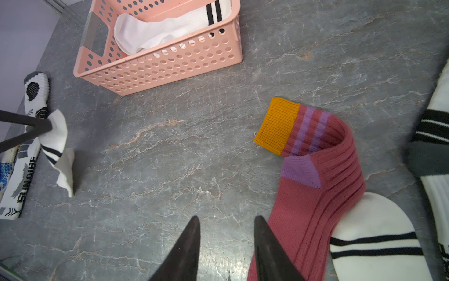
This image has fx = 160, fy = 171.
What is the depth gap between the gripper fingertips and the white sock at (138, 35), along the approach direction only? (in mm) Leave out the unit.
=> 346
Please report the distance between the lens and the pink basket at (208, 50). (in mm) Leave out the unit.
=> 237
Say whether the arm needs to shift left or right to align with the white sock at (138, 35).
=> left
Tell me the sideways distance I'd have to cover to line up with the pink basket. (in mm) Leave out the unit. Use signs: + is right.
=> -28
How much do the fingers need to go left or right to get in line with the matching sock at (321, 184)? (in mm) Leave out the unit. Use signs: + is right.
=> 109
